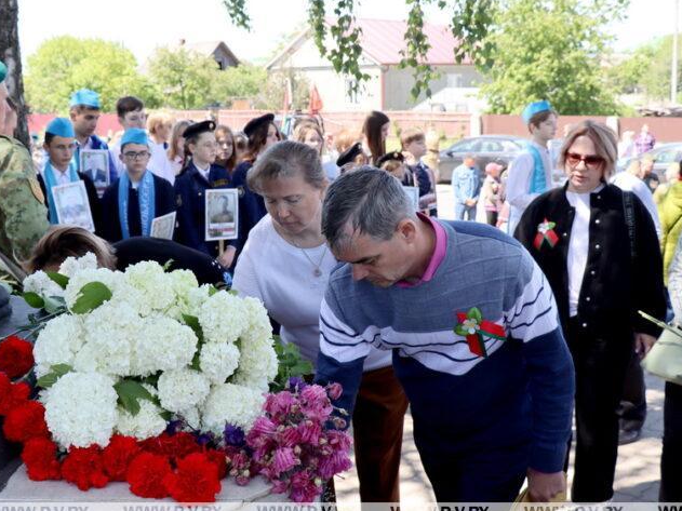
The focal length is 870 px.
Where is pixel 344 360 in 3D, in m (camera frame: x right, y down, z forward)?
(0.01, 0.31, 2.60)

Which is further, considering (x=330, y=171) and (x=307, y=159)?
(x=330, y=171)

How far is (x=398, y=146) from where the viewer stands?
89.8 feet

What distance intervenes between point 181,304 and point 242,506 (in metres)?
0.55

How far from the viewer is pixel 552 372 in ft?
8.52

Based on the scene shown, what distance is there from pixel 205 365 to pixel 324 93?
58495 mm

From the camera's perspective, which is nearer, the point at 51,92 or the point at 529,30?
the point at 529,30

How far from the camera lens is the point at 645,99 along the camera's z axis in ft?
239

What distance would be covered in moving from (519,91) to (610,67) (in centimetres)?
880

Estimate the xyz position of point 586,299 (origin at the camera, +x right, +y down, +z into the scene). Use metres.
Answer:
(1.11, 0.20, 3.98)

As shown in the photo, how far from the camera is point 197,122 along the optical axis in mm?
6519

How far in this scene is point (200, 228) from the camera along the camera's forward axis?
19.7ft

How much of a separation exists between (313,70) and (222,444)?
61509 millimetres

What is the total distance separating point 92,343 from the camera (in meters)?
2.09

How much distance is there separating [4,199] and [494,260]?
207 cm

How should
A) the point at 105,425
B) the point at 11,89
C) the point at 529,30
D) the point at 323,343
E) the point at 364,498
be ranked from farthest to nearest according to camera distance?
the point at 529,30, the point at 11,89, the point at 364,498, the point at 323,343, the point at 105,425

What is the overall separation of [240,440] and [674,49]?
151 ft

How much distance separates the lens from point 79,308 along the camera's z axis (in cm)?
212

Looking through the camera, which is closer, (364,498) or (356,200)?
(356,200)

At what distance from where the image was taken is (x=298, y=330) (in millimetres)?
3269

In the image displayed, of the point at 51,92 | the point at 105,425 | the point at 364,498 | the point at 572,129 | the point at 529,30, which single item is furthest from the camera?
the point at 51,92

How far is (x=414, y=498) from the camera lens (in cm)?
456

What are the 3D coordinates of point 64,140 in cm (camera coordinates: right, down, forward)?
(-171, -71, 531)
